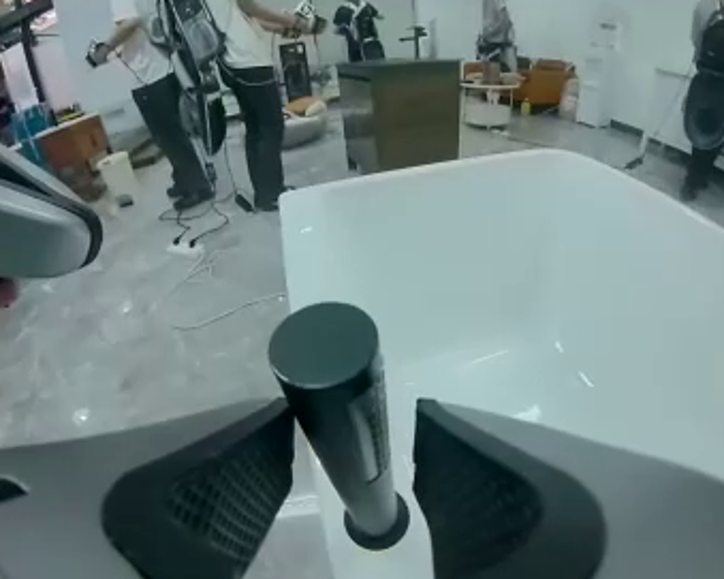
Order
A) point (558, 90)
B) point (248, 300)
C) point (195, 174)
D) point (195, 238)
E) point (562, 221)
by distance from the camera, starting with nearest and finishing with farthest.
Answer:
point (562, 221) → point (248, 300) → point (195, 238) → point (195, 174) → point (558, 90)

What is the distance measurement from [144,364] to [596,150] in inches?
135.30

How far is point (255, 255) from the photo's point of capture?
5.009 ft

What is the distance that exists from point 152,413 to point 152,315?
0.509 m

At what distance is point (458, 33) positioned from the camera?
410.1 centimetres

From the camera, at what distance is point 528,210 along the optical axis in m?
0.729

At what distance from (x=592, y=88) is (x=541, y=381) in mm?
3642

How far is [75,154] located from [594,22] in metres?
5.500

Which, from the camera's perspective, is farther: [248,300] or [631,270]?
[248,300]

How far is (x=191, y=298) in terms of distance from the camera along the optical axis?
4.319 ft

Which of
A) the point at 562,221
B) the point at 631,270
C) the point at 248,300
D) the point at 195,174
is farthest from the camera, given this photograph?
the point at 195,174

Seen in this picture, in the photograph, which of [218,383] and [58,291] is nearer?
[218,383]

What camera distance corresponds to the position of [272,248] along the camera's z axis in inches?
61.42

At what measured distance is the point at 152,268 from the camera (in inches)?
59.76

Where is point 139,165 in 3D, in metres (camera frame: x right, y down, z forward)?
(-2.608, -1.383, 3.127)

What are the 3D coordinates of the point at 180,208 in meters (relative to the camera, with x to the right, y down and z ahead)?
(-1.273, -0.542, 2.022)

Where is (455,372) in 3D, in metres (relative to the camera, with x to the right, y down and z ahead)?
(0.235, 0.212, 0.797)

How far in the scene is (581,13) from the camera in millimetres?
2474

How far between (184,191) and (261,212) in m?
0.694

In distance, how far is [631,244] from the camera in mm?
576

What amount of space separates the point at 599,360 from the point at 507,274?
306 mm

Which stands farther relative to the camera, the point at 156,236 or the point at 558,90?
the point at 558,90

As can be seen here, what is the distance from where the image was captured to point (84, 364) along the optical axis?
1049mm
